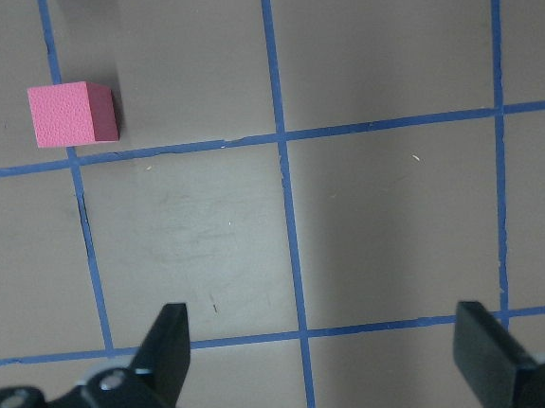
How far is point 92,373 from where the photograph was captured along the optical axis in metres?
0.567

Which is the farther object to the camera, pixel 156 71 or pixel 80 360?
pixel 80 360

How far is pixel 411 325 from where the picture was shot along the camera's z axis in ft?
1.737

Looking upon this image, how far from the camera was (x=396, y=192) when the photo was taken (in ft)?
1.642

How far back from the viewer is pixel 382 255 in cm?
51.5

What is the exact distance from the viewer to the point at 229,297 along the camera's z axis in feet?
1.765

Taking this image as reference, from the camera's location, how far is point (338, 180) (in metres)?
0.502

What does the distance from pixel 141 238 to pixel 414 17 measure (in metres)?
0.393

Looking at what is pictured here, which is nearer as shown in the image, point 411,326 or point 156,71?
point 156,71

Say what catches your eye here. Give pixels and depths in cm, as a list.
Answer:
- pinkish-red block (72, 115): 45.0 cm

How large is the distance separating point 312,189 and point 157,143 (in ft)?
0.601

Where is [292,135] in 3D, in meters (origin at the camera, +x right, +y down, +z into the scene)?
(0.022, -0.077, 0.496)

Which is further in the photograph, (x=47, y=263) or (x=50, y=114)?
(x=47, y=263)

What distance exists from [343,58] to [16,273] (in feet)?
1.516

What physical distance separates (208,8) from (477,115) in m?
0.315

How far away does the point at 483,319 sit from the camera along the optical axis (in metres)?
0.126

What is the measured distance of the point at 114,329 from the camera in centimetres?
55.5

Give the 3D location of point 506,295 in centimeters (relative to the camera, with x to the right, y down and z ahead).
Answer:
(27.7, 10.9, 51.5)
